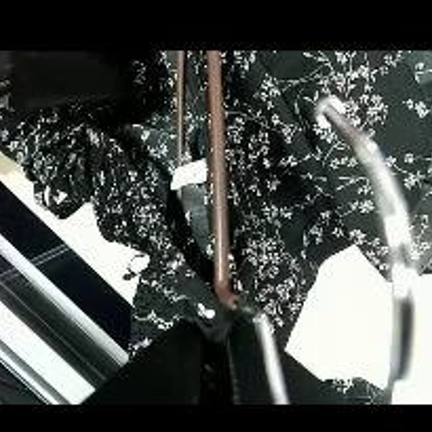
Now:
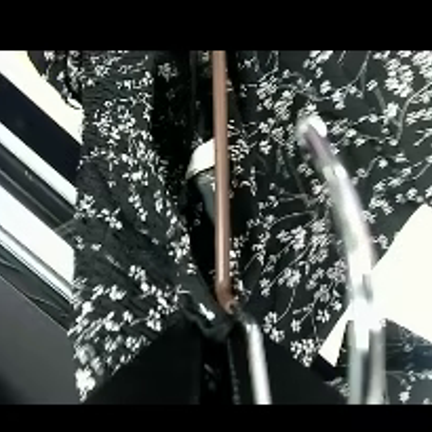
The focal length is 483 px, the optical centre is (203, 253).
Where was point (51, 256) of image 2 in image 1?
out of view
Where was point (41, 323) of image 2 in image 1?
out of view
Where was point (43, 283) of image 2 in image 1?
out of view
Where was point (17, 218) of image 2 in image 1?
out of view
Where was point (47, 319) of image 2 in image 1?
out of view
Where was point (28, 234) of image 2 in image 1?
out of view
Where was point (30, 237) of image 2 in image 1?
out of view
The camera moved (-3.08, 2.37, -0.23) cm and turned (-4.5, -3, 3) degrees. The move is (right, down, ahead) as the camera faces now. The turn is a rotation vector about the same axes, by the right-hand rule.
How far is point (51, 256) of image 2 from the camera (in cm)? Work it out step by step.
Same point in image 1: out of view, so can't triangulate
Depth by eye ~ 42.3 cm
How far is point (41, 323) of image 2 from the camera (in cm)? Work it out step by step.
Same point in image 1: out of view, so can't triangulate
Depth by eye ~ 42.4 cm
